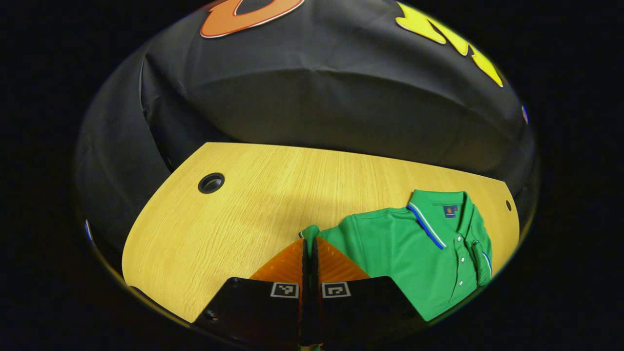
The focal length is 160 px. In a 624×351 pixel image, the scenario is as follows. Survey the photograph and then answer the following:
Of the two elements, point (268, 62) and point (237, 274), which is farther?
point (268, 62)

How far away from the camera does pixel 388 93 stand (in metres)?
0.21

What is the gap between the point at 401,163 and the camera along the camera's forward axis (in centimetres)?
29.7

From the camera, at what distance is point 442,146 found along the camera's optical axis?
9.83 inches

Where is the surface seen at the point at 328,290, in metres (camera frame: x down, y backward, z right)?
(0.066, -0.059, 0.009)

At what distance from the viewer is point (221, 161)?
0.902ft

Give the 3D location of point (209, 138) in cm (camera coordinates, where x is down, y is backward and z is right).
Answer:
(-11.9, -36.2, -28.9)

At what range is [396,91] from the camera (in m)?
0.20

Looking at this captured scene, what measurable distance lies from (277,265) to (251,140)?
325 millimetres

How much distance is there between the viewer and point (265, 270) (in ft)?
0.27

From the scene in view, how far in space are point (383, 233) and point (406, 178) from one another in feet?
0.47

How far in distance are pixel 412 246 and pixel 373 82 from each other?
0.29 m

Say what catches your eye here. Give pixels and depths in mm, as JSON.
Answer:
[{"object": "green polo shirt", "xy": [409, 249], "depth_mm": 160}, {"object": "wooden table", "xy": [273, 195], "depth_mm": 227}]

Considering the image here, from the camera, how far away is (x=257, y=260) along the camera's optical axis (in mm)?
149

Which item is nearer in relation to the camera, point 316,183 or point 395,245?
point 395,245

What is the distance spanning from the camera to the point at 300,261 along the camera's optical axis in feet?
0.33

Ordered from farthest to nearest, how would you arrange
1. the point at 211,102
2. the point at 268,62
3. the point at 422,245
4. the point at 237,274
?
the point at 211,102 > the point at 268,62 > the point at 422,245 > the point at 237,274

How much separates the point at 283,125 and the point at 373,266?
12.40 inches
